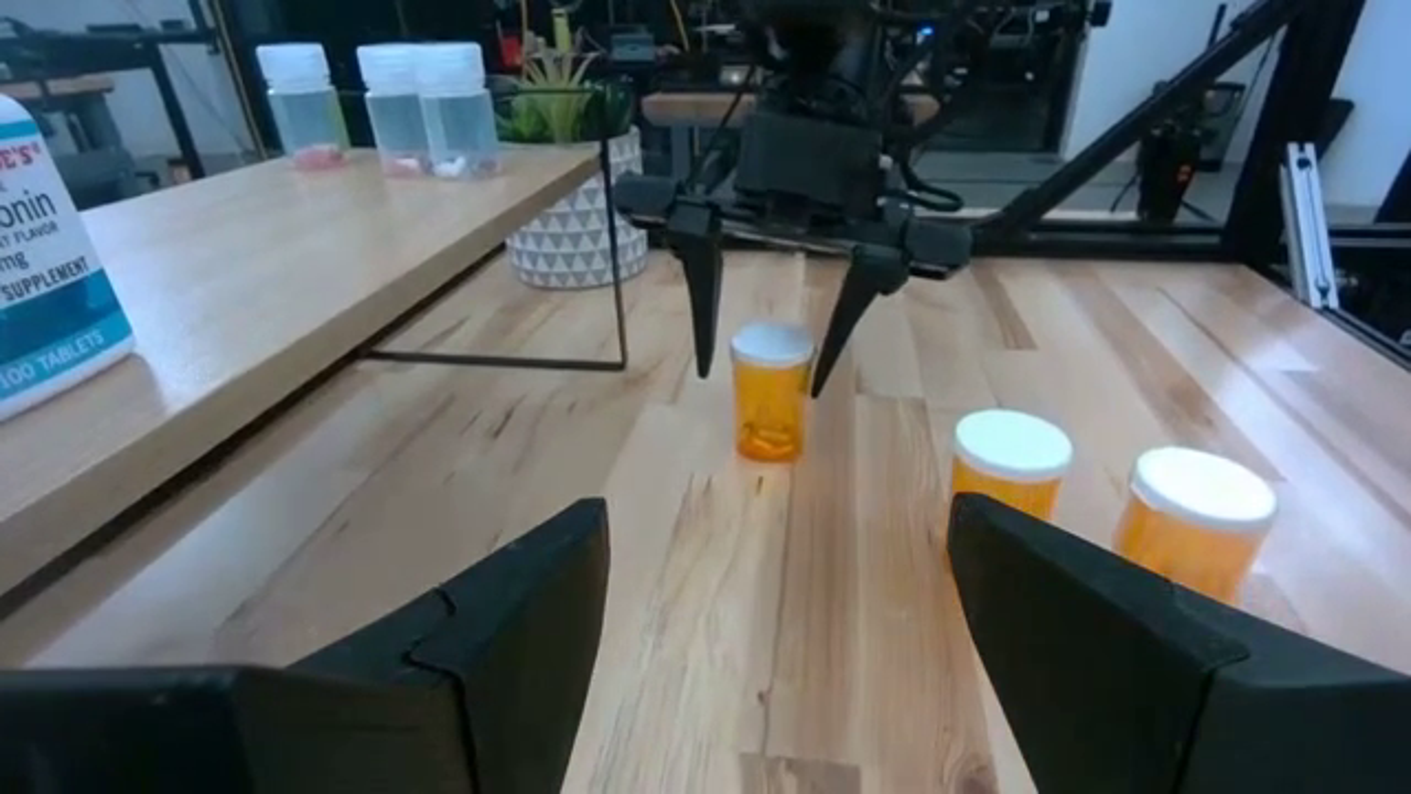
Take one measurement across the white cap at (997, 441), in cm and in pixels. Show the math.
Physical span ≈ 4.4 cm
Endpoints: (955, 431), (1070, 460)
Span in the image = √((1070 - 955)² + (460 - 431)²) = 119 px
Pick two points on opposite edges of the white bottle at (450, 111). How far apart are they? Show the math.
Physical span ≈ 3.3 cm
Endpoints: (425, 115), (492, 105)
Span in the image = √((492 - 425)² + (115 - 105)²) = 68 px
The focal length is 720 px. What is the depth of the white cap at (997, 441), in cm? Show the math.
Depth = focal length · physical span / span in the image = 720 · 4.4 / 119 = 26.6 cm
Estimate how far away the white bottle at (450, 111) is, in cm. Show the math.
Depth = focal length · physical span / span in the image = 720 · 3.3 / 68 = 34.9 cm
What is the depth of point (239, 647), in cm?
28.7
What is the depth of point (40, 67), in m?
2.652
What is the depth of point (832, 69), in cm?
33.6
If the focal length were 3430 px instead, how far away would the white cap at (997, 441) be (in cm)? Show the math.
Depth = focal length · physical span / span in the image = 3430 · 4.4 / 119 = 126.8 cm
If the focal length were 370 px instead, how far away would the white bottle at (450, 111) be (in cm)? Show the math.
Depth = focal length · physical span / span in the image = 370 · 3.3 / 68 = 18.0 cm
